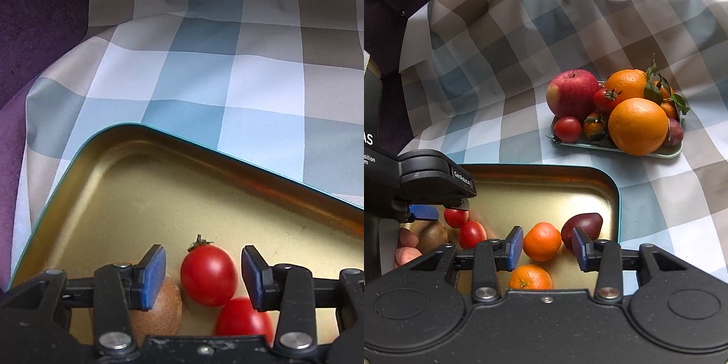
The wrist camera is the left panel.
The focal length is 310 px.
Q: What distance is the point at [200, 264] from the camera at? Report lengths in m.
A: 0.170 m
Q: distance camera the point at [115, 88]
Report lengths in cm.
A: 27.0 cm
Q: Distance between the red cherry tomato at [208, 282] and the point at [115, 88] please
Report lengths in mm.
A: 191 mm
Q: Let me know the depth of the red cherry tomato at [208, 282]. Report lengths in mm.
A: 167 mm
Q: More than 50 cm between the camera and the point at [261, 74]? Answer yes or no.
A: no
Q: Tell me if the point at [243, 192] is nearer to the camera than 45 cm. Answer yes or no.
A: yes
